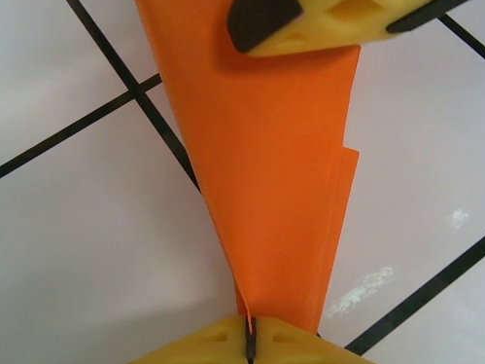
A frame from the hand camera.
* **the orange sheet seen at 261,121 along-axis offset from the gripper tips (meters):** 0.044
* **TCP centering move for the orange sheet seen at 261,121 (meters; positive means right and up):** +0.003, +0.041
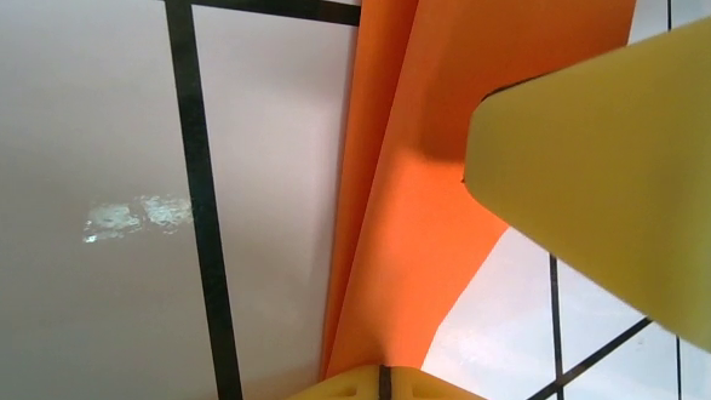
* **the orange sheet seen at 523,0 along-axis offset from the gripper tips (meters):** 0.025
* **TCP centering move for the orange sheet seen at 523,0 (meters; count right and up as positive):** +0.025, +0.069
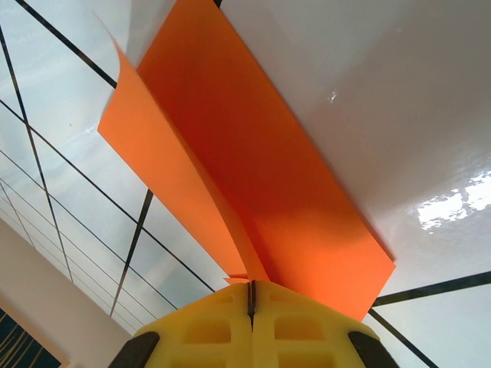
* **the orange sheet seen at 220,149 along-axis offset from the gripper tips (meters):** 0.029
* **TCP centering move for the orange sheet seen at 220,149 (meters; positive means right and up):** -0.010, +0.038
